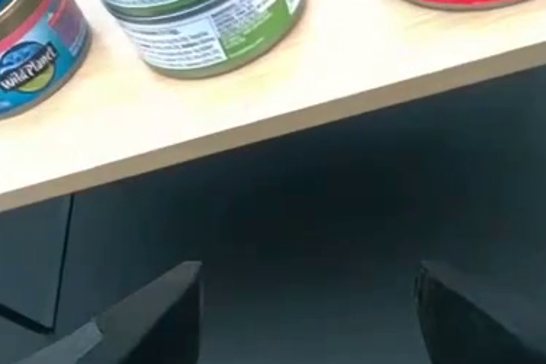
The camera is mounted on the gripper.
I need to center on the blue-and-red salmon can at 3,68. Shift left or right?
left

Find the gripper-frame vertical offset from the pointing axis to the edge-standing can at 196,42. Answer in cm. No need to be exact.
5 cm up

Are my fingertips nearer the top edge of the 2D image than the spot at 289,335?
yes

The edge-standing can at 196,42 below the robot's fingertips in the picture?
no

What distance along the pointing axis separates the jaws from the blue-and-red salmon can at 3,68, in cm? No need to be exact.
12 cm

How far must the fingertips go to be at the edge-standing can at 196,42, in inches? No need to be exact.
5 in

